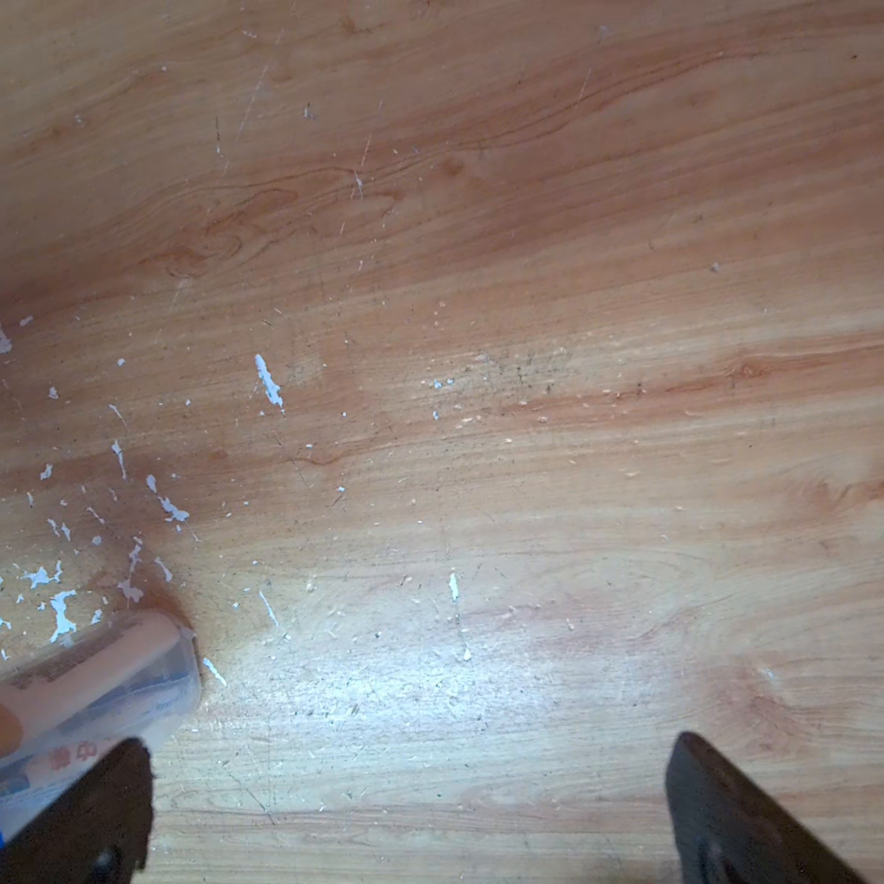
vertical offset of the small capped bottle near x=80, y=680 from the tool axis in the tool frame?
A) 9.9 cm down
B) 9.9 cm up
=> A)
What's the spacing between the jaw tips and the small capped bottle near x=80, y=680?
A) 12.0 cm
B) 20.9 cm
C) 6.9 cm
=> B)
